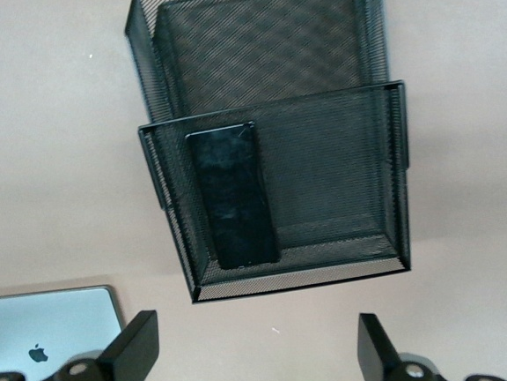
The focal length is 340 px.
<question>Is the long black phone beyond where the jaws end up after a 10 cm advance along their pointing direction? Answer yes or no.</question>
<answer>Yes</answer>
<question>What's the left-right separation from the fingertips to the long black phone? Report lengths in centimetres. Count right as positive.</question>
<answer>-4.1</answer>
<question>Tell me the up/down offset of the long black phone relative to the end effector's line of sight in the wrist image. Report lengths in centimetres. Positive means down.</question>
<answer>-3.9</answer>
